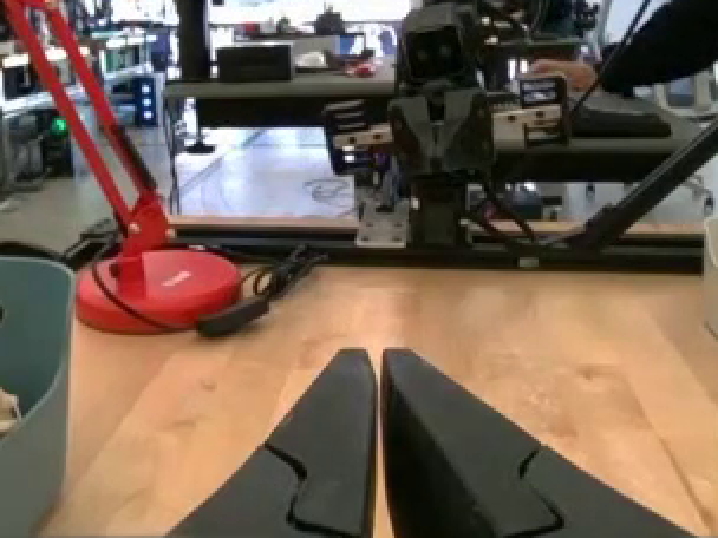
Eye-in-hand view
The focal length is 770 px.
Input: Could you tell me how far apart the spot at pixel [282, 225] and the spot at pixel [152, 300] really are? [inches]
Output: 10.4 inches
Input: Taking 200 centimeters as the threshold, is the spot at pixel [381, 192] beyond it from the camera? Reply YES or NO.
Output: NO
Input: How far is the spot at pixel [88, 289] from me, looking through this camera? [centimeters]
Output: Roughly 64.6 centimeters.
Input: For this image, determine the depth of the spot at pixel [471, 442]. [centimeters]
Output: It's about 7.7 centimeters away.
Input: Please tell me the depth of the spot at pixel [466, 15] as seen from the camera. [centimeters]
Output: Roughly 57.4 centimeters from the viewpoint.
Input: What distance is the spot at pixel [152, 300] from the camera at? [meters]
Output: Close to 0.621 meters.
